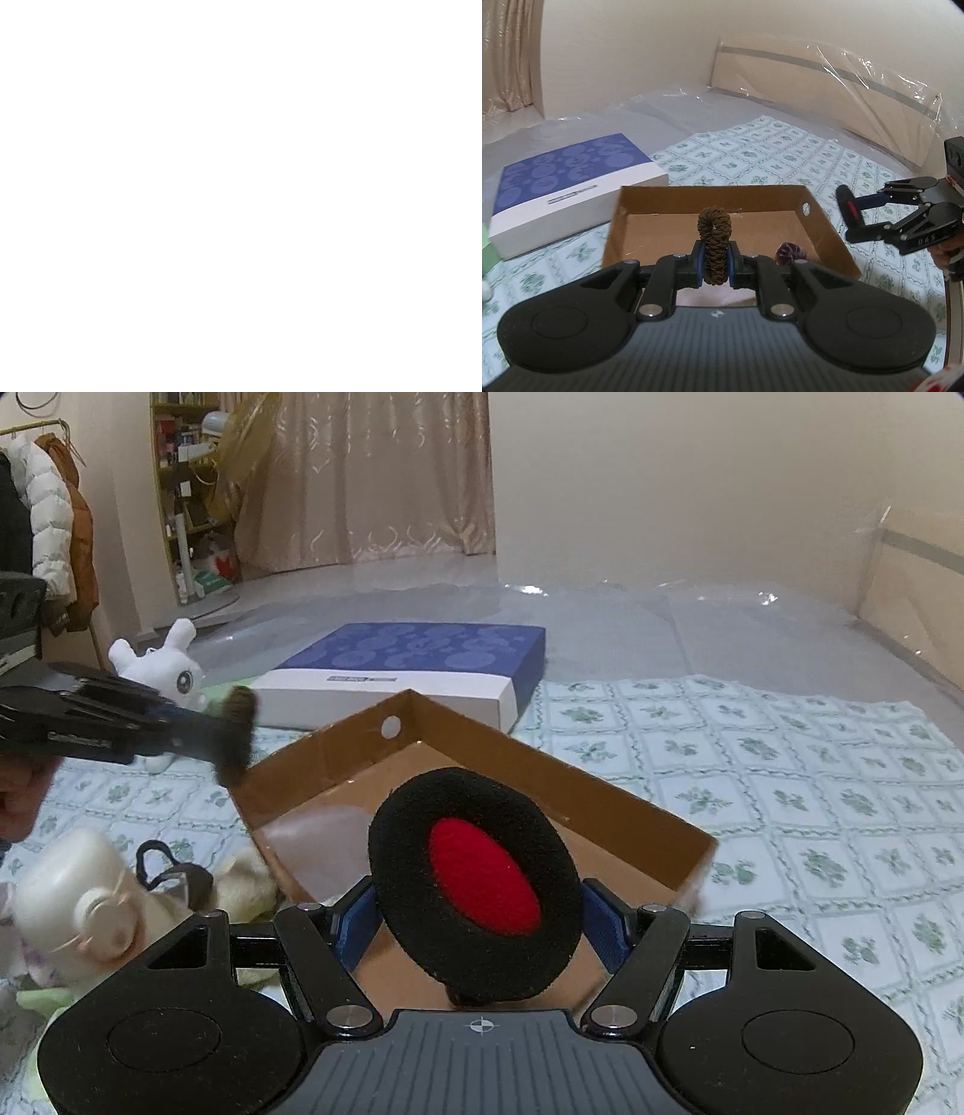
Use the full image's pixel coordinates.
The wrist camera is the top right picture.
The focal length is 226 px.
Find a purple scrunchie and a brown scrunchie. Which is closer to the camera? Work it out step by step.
Purple scrunchie: pixel (791, 252), depth ≈ 30.2 cm
Brown scrunchie: pixel (714, 241), depth ≈ 12.9 cm
Compare the depths: 12.9 < 30.2
Closer to the camera: brown scrunchie
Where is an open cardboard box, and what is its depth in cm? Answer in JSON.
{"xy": [828, 235], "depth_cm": 32.7}
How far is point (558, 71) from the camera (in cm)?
74.9
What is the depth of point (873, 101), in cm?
94.8
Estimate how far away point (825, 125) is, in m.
1.08
